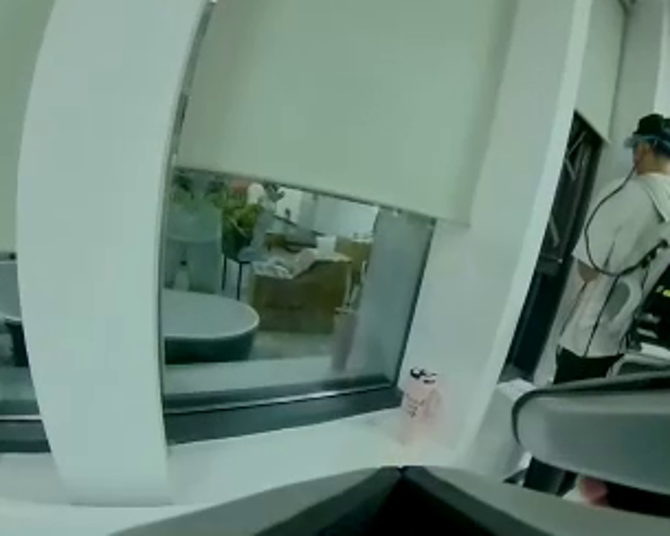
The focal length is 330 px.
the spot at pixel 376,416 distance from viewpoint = 111.0 cm
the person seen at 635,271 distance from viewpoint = 74.7 cm
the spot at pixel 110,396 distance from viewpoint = 49.3 cm
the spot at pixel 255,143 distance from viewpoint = 66.2 cm
